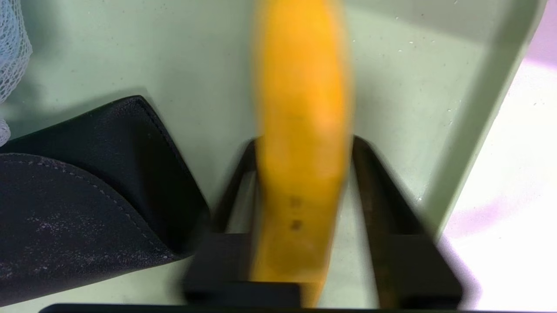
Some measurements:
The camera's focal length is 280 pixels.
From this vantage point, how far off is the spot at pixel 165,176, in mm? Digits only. 121
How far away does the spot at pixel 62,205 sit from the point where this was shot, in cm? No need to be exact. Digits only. 11
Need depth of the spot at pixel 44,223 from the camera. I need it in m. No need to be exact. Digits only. 0.11
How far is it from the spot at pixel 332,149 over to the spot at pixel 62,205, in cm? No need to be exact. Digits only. 10
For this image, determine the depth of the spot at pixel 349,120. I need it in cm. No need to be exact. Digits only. 13
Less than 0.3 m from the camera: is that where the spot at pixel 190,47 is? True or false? True.
